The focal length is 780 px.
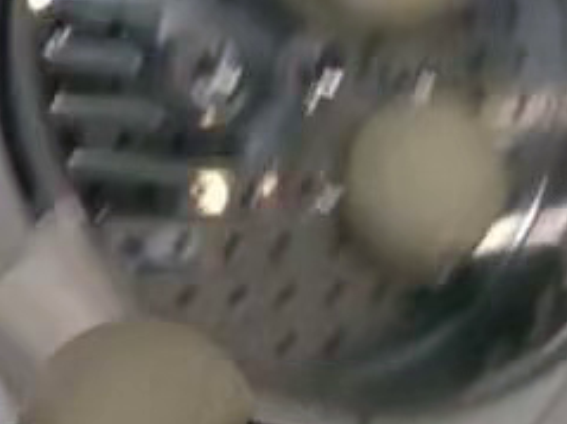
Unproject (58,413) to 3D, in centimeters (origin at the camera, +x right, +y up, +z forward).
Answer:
(-6.5, -5.8, 21.6)

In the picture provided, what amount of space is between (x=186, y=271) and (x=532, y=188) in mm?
167

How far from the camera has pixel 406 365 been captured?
342mm

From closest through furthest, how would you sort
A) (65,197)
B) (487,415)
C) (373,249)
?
1. (65,197)
2. (373,249)
3. (487,415)

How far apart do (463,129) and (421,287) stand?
0.236ft

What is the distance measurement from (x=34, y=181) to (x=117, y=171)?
0.041 metres

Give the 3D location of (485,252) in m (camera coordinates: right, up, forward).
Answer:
(0.088, -0.019, 0.379)

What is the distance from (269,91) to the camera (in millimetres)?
370

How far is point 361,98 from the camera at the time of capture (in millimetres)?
388

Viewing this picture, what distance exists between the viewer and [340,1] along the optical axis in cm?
37.9

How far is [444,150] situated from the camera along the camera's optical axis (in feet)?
1.169

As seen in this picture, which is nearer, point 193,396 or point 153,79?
point 193,396

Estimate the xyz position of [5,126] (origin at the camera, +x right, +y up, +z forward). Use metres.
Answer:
(-0.115, 0.036, 0.314)

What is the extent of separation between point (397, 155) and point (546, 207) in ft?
0.251

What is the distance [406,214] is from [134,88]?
13.0 centimetres

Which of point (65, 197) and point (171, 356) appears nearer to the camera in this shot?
point (171, 356)

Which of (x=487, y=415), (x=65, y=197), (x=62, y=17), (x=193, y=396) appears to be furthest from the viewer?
(x=487, y=415)

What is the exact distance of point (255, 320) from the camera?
0.355m

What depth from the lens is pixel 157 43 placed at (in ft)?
1.145

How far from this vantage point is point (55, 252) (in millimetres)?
272

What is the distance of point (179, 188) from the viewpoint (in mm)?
347

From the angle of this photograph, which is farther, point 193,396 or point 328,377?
point 328,377

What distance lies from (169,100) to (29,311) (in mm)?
122
